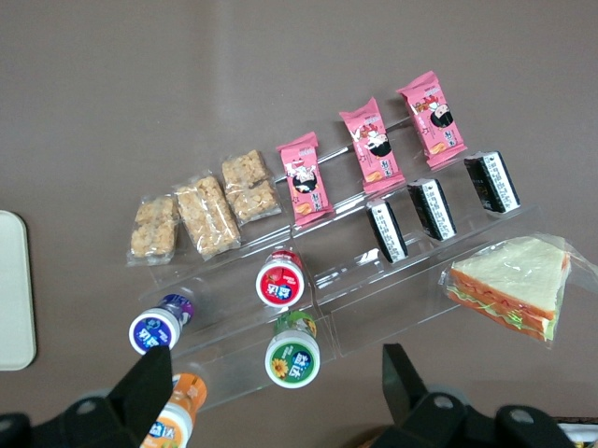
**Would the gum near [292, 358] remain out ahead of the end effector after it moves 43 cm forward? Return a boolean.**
False

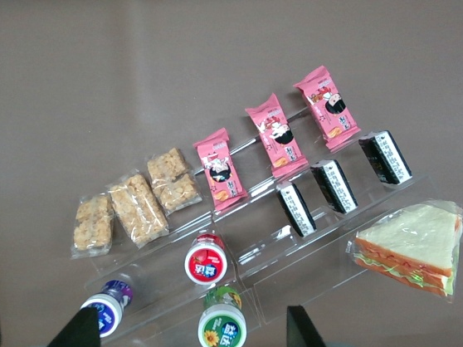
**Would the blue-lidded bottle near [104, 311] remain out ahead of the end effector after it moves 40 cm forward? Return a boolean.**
False

